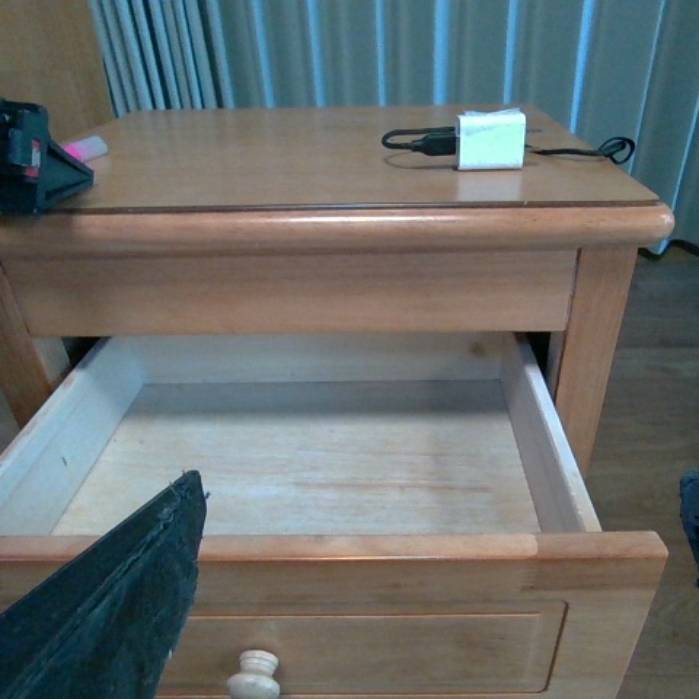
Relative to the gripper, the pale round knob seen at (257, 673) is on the left.
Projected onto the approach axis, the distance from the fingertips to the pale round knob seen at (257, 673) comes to 0.081 metres.
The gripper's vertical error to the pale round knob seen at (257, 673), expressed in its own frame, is 0.191 metres down.
